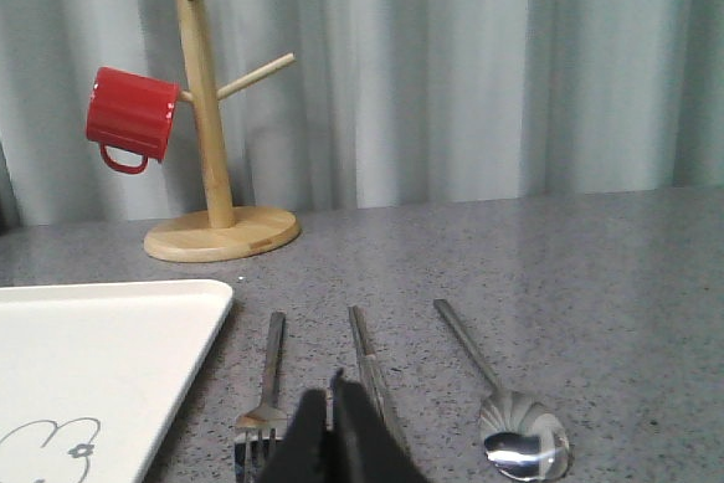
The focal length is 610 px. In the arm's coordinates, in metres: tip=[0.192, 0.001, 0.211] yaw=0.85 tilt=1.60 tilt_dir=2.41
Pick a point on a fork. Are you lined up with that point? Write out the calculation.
Fork: at (261, 426)
Going straight down, the gripper lands: below the picture
Offset right in the picture ≈ -0.037 m
Offset up in the picture ≈ 0.127 m
Picture right, in the arm's axes = (cos(yaw), sin(yaw)) = (cos(0.85), sin(0.85)) = (0.660, 0.751)
Picture up, in the arm's axes = (-sin(yaw), cos(yaw)) = (-0.751, 0.660)
Move = offset right · picture right + offset up · picture up = -0.037 · (0.660, 0.751) + 0.127 · (-0.751, 0.660) = (-0.120, 0.056) m
New position = tip + move = (0.192, 0.001) + (-0.120, 0.056) = (0.072, 0.057) m
Distance to move = √((-0.120)² + 0.056²) = 0.132 m
Lined up (within 0.02 m)? 0.132 ≥ 0.02, so no
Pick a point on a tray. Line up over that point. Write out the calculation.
Tray: at (60, 383)
Going straight down, the gripper lands: below the picture
Offset right in the picture ≈ -0.164 m
Offset up in the picture ≈ 0.210 m
Picture right, in the arm's axes = (cos(yaw), sin(yaw)) = (cos(0.85), sin(0.85)) = (0.660, 0.751)
Picture up, in the arm's axes = (-sin(yaw), cos(yaw)) = (-0.751, 0.660)
Move = offset right · picture right + offset up · picture up = -0.164 · (0.660, 0.751) + 0.210 · (-0.751, 0.660) = (-0.266, 0.015) m
New position = tip + move = (0.192, 0.001) + (-0.266, 0.015) = (-0.074, 0.016) m
Distance to move = √((-0.266)² + 0.015²) = 0.266 m
Lined up before moving (within 0.02 m)? 0.266 ≥ 0.02, so no
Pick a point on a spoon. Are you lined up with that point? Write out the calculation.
Spoon: at (523, 438)
Going straight down, the gripper lands: below the picture
Offset right in the picture ≈ 0.076 m
Offset up in the picture ≈ 0.133 m
Picture right, in the arm's axes = (cos(yaw), sin(yaw)) = (cos(0.85), sin(0.85)) = (0.660, 0.751)
Picture up, in the arm's axes = (-sin(yaw), cos(yaw)) = (-0.751, 0.660)
Move = offset right · picture right + offset up · picture up = 0.076 · (0.660, 0.751) + 0.133 · (-0.751, 0.660) = (-0.050, 0.145) m
New position = tip + move = (0.192, 0.001) + (-0.050, 0.145) = (0.142, 0.146) m
Distance to move = √((-0.050)² + 0.145²) = 0.153 m
Lined up (within 0.02 m)? 0.153 ≥ 0.02, so no
